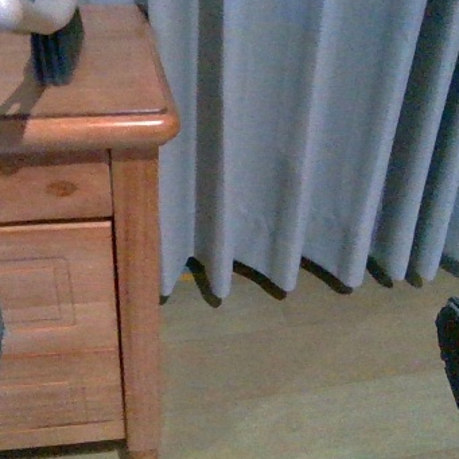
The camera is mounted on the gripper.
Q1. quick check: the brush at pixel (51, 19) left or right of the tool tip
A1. To line up with the brush at pixel (51, 19), the gripper must shift left.

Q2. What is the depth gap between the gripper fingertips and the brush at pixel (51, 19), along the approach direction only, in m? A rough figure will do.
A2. Along the gripper's pointing direction, the brush at pixel (51, 19) lies ahead of the fingertips by 0.37 m.

